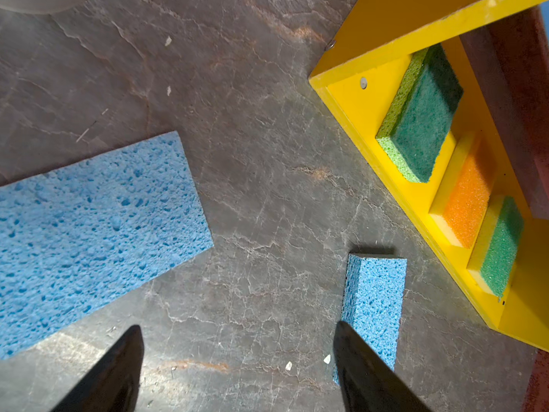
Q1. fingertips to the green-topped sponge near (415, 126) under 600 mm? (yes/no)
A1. Yes

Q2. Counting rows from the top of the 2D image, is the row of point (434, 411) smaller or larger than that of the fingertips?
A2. Larger

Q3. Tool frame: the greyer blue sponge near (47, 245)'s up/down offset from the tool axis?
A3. 5 mm up

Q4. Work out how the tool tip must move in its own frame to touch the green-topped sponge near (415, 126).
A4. 170 mm to the right, 30 mm up, 179 mm forward

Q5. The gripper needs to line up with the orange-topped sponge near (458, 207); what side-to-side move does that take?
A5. 252 mm to the right

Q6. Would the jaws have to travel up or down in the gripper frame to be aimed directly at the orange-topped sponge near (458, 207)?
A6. Down

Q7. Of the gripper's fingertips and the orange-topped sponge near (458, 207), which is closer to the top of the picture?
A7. The orange-topped sponge near (458, 207)

